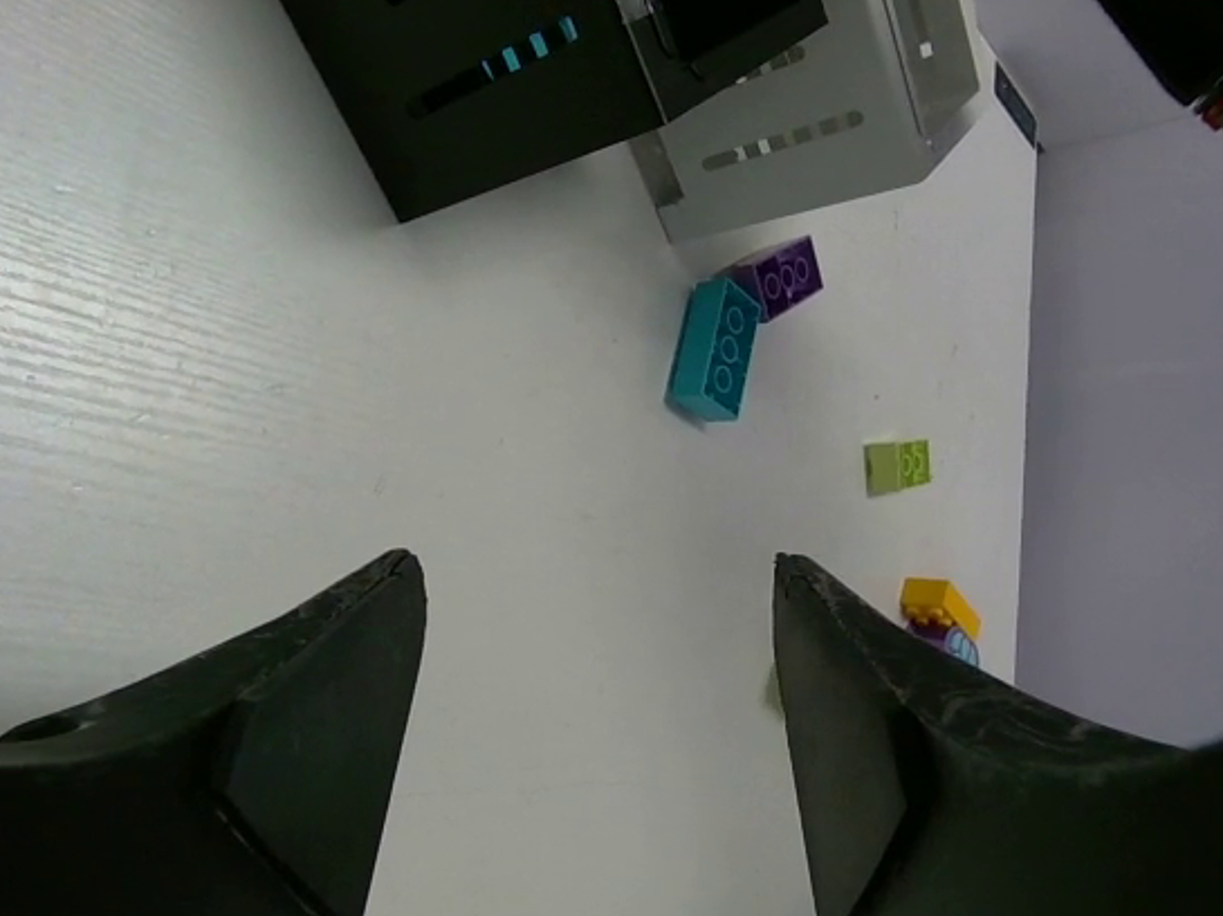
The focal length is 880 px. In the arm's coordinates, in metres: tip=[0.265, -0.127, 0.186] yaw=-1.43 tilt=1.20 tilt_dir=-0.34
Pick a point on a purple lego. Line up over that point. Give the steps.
Purple lego: pixel (782, 275)
Going straight down, the gripper lands at: (171, 562)
Offset right in the image ≈ 0.294 m
Offset up in the image ≈ 0.151 m
Image right, in the arm's axes = (cos(yaw), sin(yaw)) = (cos(-1.43), sin(-1.43)) = (0.140, -0.990)
Image up, in the arm's axes = (-sin(yaw), cos(yaw)) = (0.990, 0.140)
Move = offset right * image right + offset up * image up = 0.294 * (0.140, -0.990) + 0.151 * (0.990, 0.140) = (0.191, -0.270) m
Target = tip + move = (0.265, -0.127) + (0.191, -0.270) = (0.456, -0.397) m
Distance to move = sqrt(0.191^2 + (-0.270)^2) = 0.331 m
Lined up already (within 0.02 m)? 0.331 >= 0.02, so no
